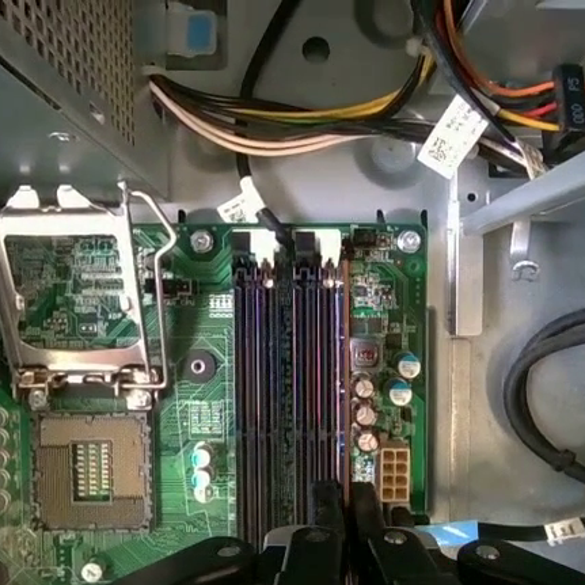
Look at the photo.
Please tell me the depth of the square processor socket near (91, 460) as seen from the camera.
18.8cm
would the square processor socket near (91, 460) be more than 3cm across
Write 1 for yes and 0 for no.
1
